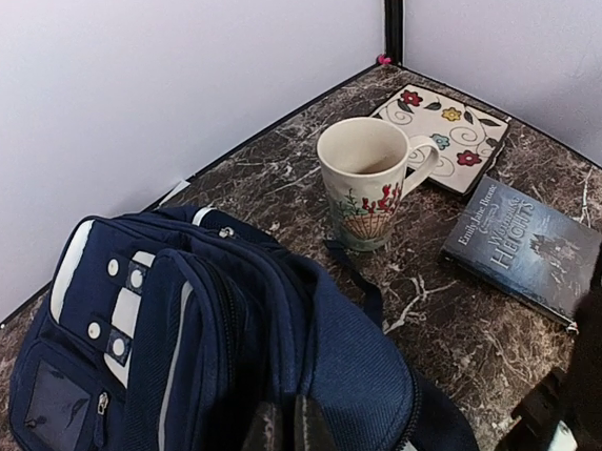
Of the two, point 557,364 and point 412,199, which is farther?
point 412,199

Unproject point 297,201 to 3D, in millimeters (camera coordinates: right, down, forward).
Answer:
(-5, -34, 501)

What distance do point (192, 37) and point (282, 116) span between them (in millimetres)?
246

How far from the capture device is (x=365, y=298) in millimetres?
386

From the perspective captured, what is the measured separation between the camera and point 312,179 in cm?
52.2

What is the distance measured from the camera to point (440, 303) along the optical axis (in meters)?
0.378

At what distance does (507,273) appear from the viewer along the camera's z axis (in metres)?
0.361

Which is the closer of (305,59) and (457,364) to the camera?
(457,364)

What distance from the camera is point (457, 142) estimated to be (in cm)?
52.0

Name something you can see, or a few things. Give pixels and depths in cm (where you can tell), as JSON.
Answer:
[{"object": "student bag", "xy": [217, 360]}, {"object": "dark book", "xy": [526, 243], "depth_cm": 38.0}, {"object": "floral coaster", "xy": [442, 137]}, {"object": "mug", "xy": [365, 180], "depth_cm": 32.5}]

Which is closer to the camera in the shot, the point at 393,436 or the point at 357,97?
the point at 393,436

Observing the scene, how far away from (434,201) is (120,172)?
1.478ft

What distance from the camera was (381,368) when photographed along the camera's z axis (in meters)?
0.106

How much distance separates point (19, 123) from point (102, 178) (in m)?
0.153

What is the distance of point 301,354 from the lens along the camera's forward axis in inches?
3.96

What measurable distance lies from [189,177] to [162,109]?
13.4 centimetres

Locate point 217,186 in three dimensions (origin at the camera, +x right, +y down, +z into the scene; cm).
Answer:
(-12.8, -6.0, 54.2)

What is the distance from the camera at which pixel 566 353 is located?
1.018 ft
